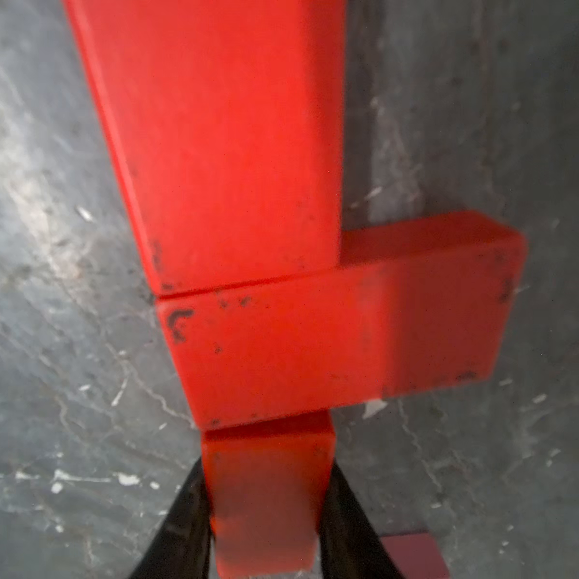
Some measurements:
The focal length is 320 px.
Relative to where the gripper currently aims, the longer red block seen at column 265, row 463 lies 0.1 cm left and 2.2 cm up.
